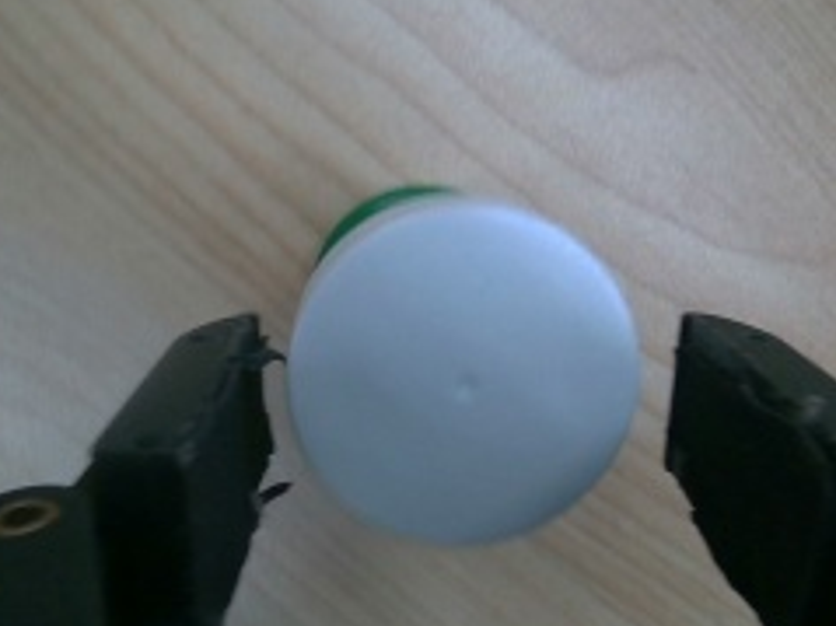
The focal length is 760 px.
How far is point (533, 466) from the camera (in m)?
0.088
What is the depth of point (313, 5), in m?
0.125
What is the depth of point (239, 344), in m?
0.090
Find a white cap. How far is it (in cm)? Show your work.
Position in the image: (463, 375)
Edge pixels: (414, 537), (513, 209)
Apparent size = sqrt((513 - 414)^2 + (537 - 209)^2) = 343 px
True size ≈ 3.9 cm
Distance = focal length * true size / apparent size = 760 * 3.9 / 343 = 8.6 cm
